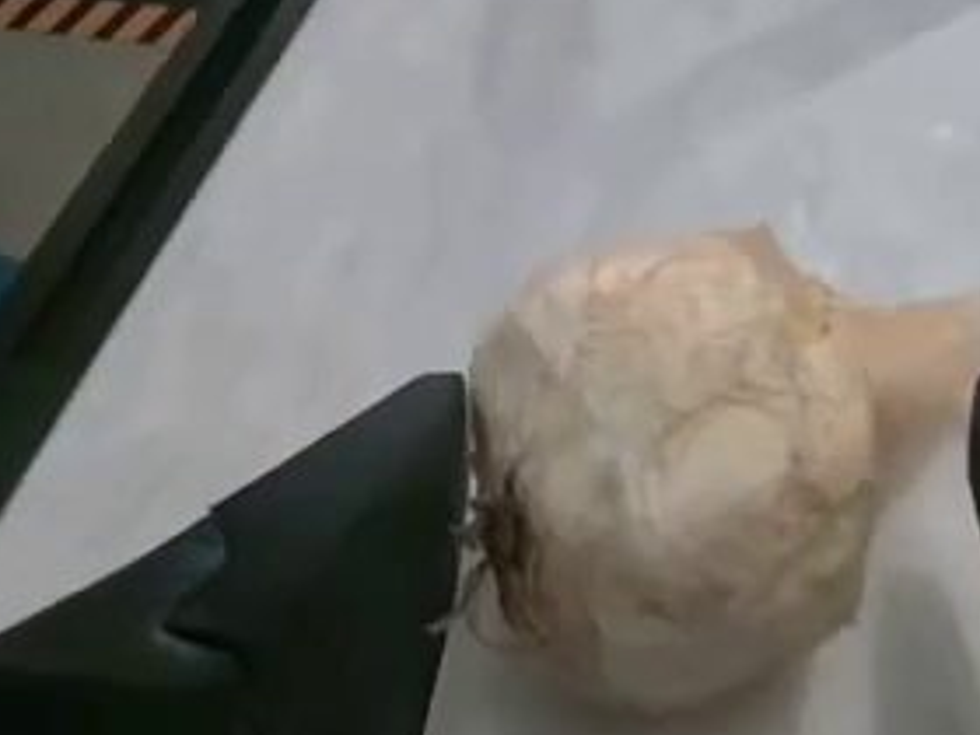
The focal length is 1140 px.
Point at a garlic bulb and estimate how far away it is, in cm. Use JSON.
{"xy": [722, 404], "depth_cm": 8.7}
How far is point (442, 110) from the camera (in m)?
0.164
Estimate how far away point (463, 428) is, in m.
0.100
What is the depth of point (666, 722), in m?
0.107
